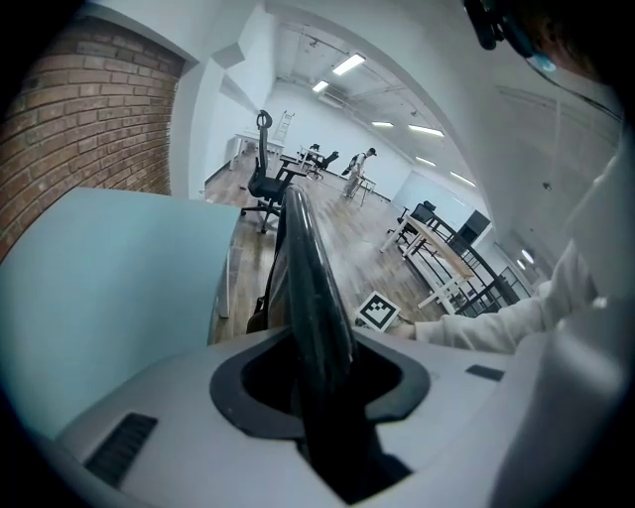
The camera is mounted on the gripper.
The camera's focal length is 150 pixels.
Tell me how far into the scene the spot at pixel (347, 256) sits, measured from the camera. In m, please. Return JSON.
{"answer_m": 2.076}

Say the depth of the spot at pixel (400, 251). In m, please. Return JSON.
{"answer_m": 3.162}

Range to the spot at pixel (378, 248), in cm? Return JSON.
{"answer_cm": 274.9}

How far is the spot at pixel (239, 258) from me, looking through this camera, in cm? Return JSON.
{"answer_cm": 127.8}

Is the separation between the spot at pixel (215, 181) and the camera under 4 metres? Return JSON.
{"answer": true}

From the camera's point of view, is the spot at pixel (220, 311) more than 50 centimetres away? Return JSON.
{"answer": true}

